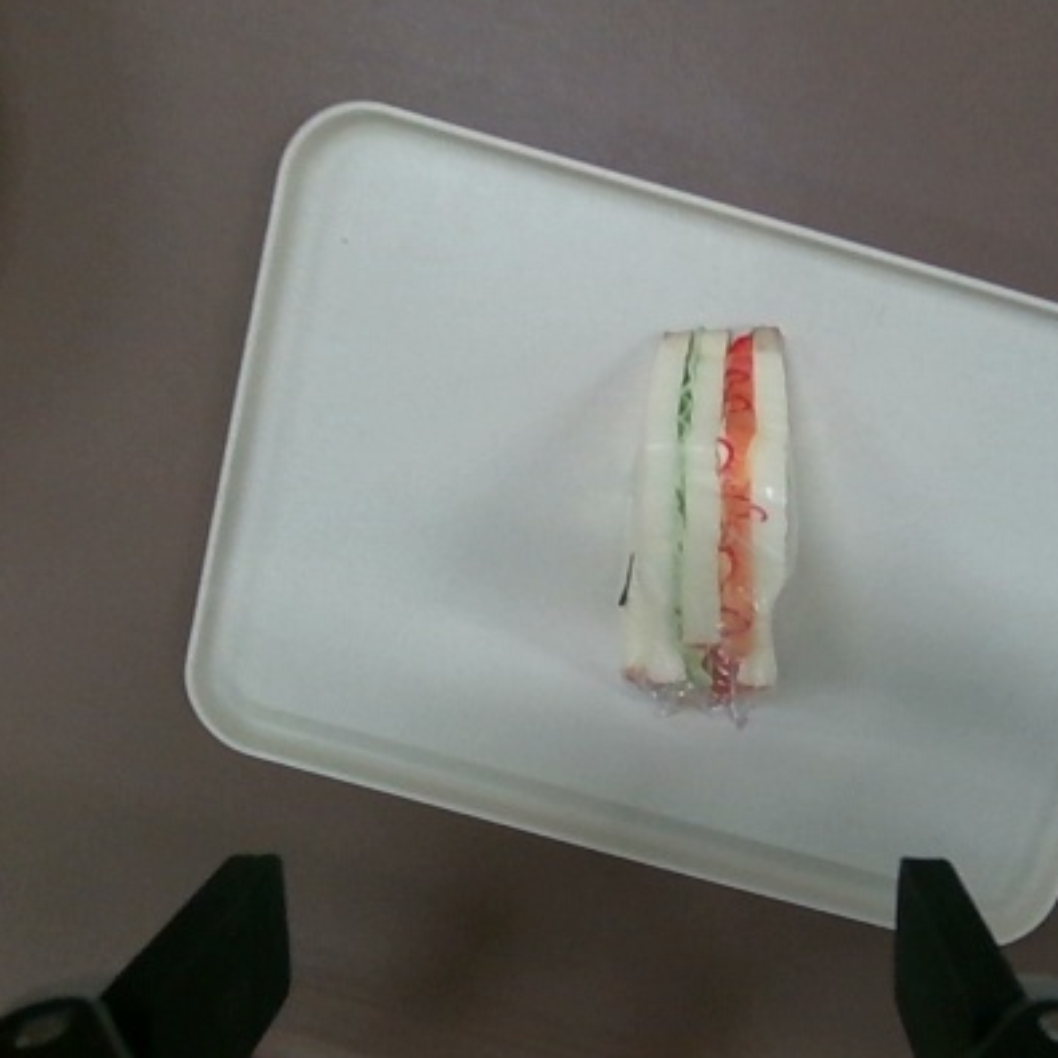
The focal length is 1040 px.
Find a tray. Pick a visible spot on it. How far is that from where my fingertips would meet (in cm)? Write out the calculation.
Where the fingertips would meet: pixel (599, 871), depth ≈ 16.3 cm
Tray: pixel (1011, 459), depth ≈ 40.7 cm
Ahead = object depth − fingertip depth = 40.7 − 16.3 = 24.4 cm
Right of the fingertips ≈ 14.3 cm
Down from the fingertips ≈ -8.4 cm
Total distance = √(ahead² + right² + down²) = √(24.4² + 14.3² + (-8.4)²) = 29.5 cm
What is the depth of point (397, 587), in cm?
42.5
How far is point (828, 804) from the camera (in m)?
0.440
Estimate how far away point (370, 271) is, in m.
0.399
